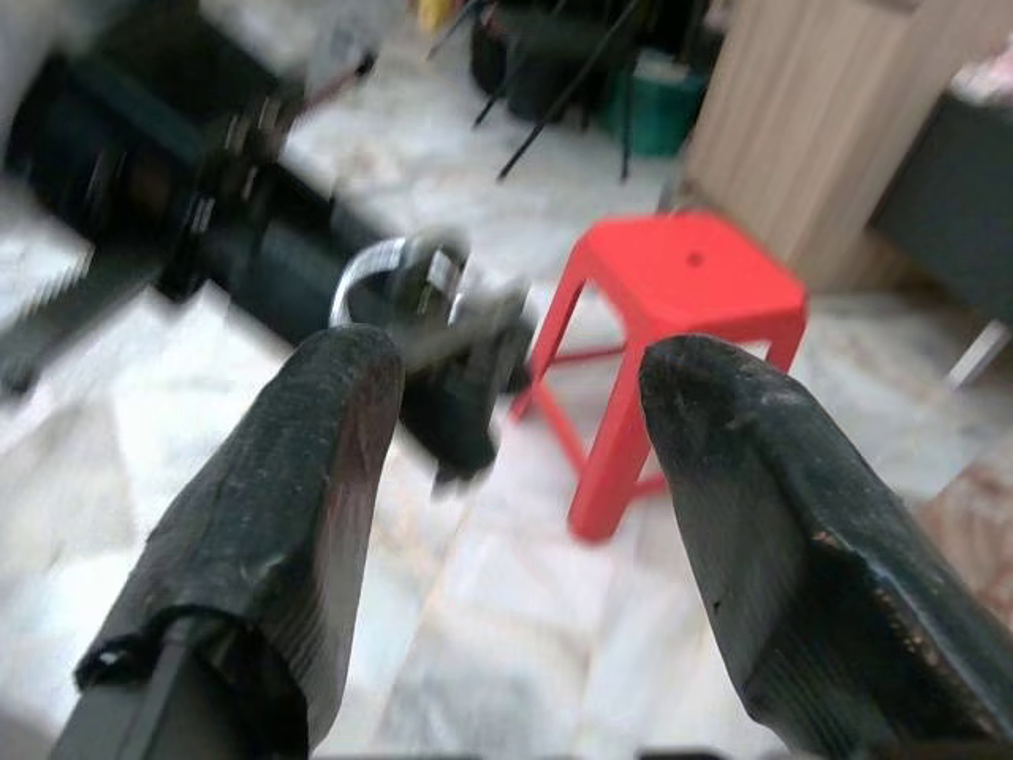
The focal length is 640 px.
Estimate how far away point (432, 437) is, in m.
0.134
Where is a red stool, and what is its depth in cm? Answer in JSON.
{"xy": [684, 273], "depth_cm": 87.4}
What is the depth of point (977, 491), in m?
0.736
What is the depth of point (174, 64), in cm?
11.9
